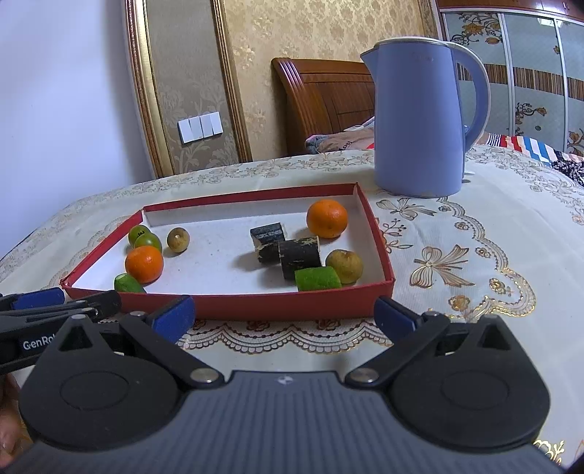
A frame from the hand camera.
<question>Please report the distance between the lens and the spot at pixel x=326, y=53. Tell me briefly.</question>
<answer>The distance from the camera to the spot at pixel x=326, y=53 is 129.0 centimetres.</answer>
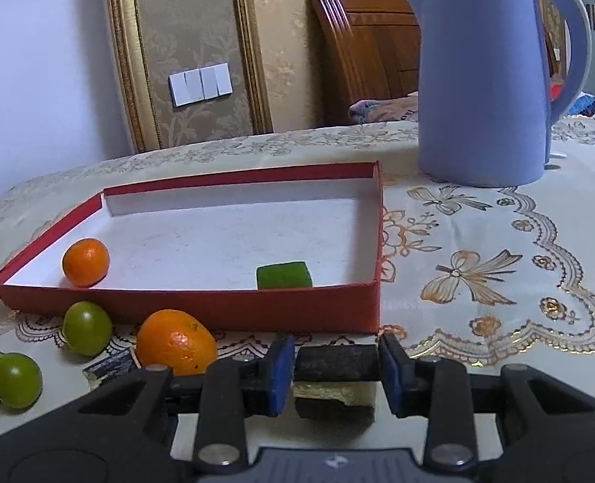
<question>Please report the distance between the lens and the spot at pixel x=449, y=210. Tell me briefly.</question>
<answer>The distance from the camera to the spot at pixel x=449, y=210 is 32.2 centimetres.</answer>
